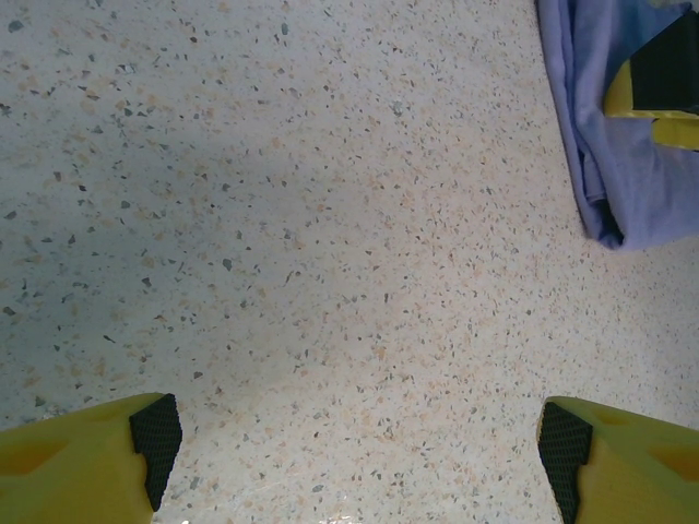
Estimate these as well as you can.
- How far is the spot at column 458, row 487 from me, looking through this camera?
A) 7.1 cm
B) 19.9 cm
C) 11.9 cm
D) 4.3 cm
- B) 19.9 cm
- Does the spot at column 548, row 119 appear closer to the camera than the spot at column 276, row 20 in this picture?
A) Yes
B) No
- B) No
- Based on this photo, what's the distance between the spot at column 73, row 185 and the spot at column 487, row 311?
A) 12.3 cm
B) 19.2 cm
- B) 19.2 cm
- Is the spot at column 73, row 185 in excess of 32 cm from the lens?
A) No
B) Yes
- A) No
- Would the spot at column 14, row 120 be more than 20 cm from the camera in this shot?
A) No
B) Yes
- A) No
